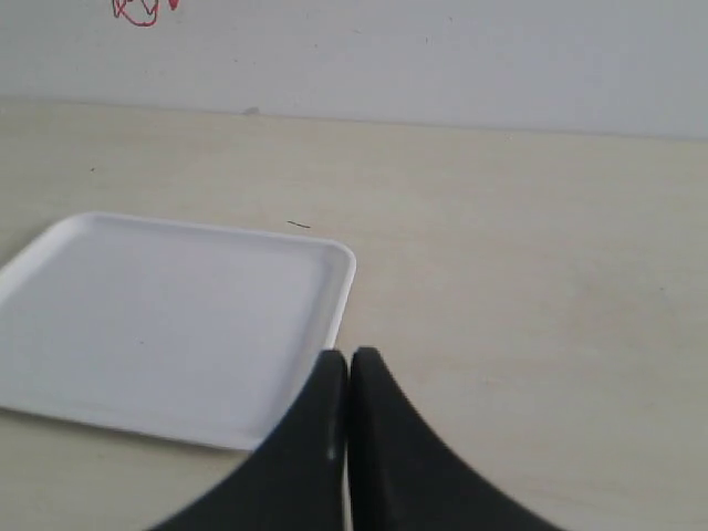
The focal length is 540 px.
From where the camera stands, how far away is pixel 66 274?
425mm

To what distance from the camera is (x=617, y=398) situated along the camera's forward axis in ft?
1.086

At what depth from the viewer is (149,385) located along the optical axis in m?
0.338

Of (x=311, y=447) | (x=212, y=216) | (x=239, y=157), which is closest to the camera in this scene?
(x=311, y=447)

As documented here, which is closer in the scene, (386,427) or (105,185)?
(386,427)

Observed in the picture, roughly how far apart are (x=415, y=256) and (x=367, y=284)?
0.178ft

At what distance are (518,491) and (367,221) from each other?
263 millimetres

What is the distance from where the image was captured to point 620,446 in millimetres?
304

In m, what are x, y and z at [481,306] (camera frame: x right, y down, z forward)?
(0.094, 0.046, 0.397)

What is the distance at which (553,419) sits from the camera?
31.8cm

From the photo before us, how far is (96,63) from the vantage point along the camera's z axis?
26.80 inches

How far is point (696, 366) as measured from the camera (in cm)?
35.2

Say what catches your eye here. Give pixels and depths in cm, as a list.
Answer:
- white tray [336,293]: 40.5 cm

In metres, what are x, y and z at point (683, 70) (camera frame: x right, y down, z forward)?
(0.355, -0.186, 0.591)

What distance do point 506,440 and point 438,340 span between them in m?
0.082

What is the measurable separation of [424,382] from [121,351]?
0.198 metres

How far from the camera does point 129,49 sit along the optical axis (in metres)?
0.664
